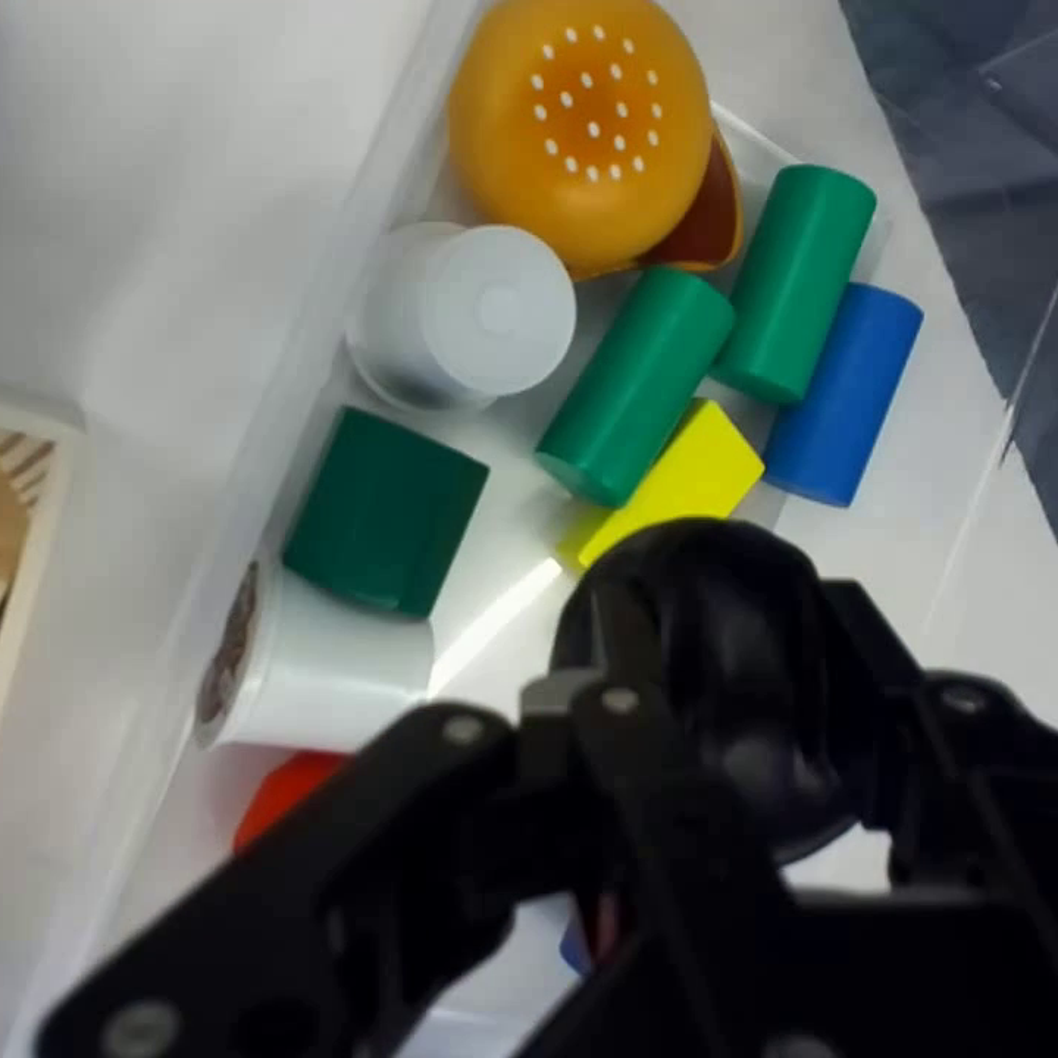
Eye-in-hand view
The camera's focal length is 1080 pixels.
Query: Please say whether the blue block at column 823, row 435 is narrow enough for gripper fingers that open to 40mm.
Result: Yes
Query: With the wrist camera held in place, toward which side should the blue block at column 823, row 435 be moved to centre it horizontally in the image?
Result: Left
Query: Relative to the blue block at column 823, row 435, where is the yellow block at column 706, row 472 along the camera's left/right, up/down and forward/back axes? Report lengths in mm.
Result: 36mm left / 11mm down / 12mm back
